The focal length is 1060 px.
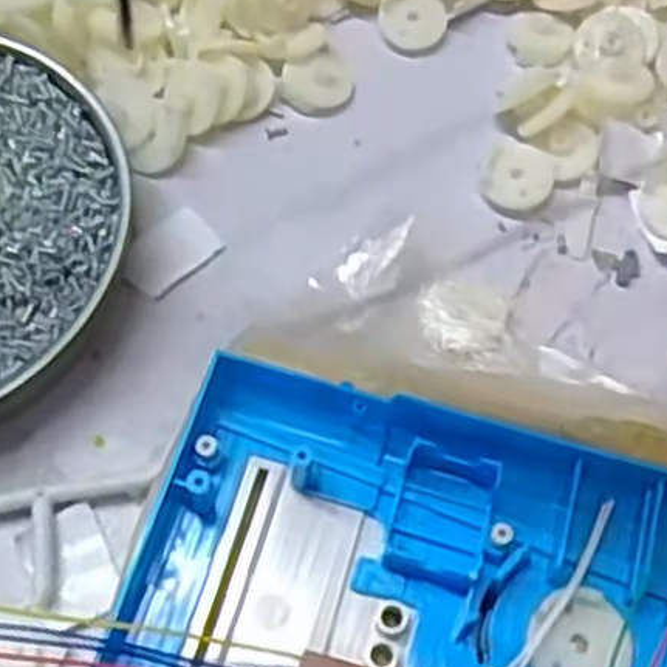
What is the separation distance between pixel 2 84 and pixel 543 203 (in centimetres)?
17.0

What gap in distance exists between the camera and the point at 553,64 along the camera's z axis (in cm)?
35.0

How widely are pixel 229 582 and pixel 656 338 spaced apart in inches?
5.58

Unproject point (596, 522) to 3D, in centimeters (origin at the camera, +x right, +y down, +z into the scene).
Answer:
(6.2, 4.4, 24.7)

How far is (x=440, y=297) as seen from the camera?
29.8 cm

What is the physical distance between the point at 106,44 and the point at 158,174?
0.154 feet

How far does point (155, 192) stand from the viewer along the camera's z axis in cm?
32.9

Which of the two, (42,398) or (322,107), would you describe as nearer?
(42,398)

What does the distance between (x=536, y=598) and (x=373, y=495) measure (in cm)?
4.3

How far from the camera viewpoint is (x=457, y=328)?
29.4 cm

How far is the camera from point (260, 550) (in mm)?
244

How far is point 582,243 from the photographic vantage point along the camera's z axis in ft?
1.046

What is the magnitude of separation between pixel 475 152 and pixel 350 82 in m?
0.048

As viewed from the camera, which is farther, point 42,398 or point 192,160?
point 192,160

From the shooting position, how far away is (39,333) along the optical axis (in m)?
0.304

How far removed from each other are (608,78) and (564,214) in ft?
0.160

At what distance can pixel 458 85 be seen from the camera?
349 millimetres

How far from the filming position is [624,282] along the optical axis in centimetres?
31.3

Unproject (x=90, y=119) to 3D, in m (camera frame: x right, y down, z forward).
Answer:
(-0.073, -0.064, 0.318)

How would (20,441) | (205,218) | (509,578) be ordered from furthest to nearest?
(205,218) > (20,441) > (509,578)

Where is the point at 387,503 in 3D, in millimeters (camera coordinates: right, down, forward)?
(13, 40, 248)

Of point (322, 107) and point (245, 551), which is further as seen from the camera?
point (322, 107)

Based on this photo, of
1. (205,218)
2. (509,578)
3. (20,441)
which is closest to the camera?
(509,578)
